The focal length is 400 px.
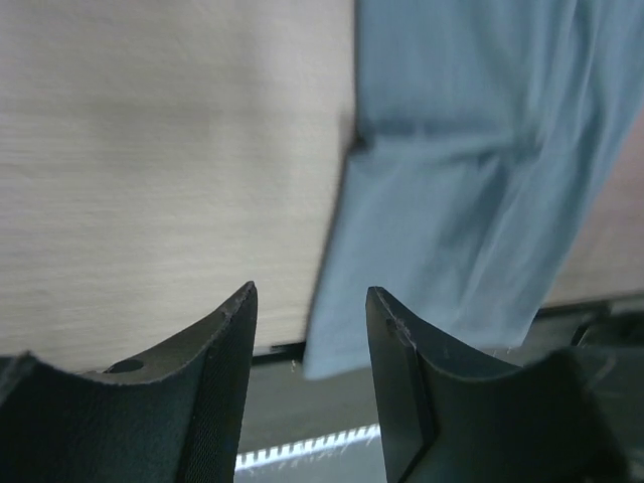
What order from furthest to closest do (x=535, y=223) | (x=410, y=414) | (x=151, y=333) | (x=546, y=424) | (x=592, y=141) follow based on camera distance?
1. (x=535, y=223)
2. (x=592, y=141)
3. (x=151, y=333)
4. (x=410, y=414)
5. (x=546, y=424)

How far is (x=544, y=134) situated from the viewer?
0.892 ft

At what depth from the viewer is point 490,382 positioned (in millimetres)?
46

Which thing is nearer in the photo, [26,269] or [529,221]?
[26,269]

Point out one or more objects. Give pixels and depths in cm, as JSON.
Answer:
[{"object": "shirt", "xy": [473, 170], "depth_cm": 26.8}]

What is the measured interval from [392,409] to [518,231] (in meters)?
0.261

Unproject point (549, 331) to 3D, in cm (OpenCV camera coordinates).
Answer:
(23.8, 9.2, 41.0)

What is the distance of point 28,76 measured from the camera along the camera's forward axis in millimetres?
164

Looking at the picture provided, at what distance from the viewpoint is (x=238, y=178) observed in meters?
0.217

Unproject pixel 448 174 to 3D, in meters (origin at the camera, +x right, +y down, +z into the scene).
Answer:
(0.083, -0.046, 0.263)

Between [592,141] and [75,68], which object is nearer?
[75,68]

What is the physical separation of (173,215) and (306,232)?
0.079 meters

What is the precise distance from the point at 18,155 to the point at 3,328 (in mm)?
103

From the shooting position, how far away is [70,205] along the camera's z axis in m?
0.196

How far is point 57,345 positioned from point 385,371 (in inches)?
8.54

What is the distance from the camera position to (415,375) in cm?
7.9

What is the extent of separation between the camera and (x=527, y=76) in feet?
0.798

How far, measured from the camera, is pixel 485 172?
272 mm
